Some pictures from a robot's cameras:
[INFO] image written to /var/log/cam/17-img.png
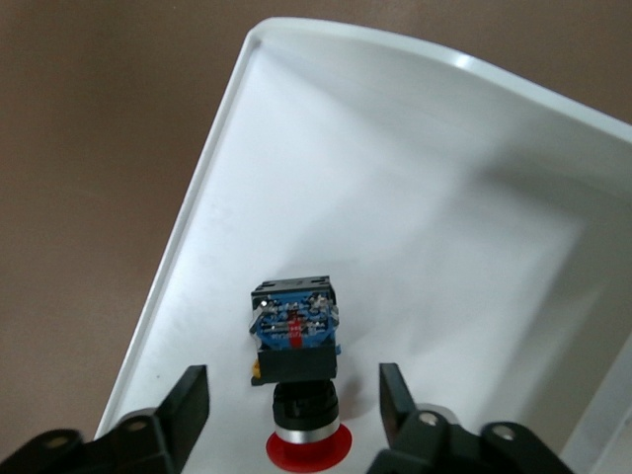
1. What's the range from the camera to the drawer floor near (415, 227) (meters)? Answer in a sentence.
The drawer floor near (415, 227) is at a depth of 0.231 metres.
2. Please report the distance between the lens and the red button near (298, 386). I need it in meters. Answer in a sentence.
From where the picture was taken, the red button near (298, 386) is about 0.195 metres away.
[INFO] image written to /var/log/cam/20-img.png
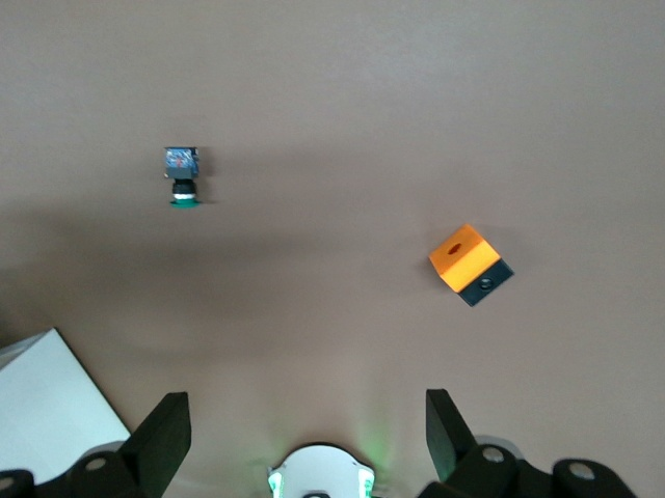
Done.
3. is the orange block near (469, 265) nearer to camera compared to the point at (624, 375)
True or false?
True.
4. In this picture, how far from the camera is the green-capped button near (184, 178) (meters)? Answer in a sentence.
Seen from the camera, the green-capped button near (184, 178) lies at a depth of 0.527 metres.
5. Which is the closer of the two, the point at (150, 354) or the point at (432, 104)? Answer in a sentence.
Between the point at (150, 354) and the point at (432, 104), the lens is nearest to the point at (432, 104).
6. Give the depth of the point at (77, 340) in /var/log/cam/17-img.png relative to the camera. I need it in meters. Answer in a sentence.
Seen from the camera, the point at (77, 340) in /var/log/cam/17-img.png lies at a depth of 0.350 metres.
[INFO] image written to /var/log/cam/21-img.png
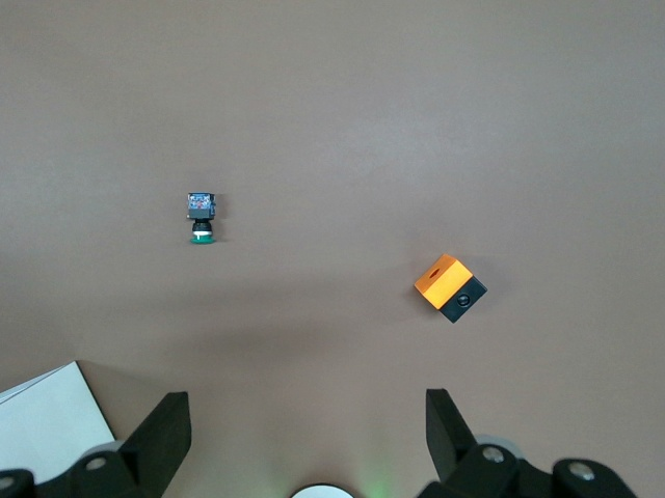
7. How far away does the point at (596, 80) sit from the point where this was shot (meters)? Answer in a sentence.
The point at (596, 80) sits 0.613 metres from the camera.
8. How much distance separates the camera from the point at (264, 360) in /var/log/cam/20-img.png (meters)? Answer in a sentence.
The point at (264, 360) in /var/log/cam/20-img.png appears at a camera distance of 0.650 metres.
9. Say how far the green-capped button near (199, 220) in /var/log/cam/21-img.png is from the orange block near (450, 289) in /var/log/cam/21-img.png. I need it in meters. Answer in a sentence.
A straight line from the green-capped button near (199, 220) in /var/log/cam/21-img.png to the orange block near (450, 289) in /var/log/cam/21-img.png would be 0.398 metres long.
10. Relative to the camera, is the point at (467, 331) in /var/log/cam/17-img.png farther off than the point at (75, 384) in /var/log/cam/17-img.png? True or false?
False.
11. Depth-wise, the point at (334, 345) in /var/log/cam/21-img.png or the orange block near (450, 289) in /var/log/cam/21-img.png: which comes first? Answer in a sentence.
Checking the point at (334, 345) in /var/log/cam/21-img.png against the orange block near (450, 289) in /var/log/cam/21-img.png, the one with less depth is the orange block near (450, 289) in /var/log/cam/21-img.png.
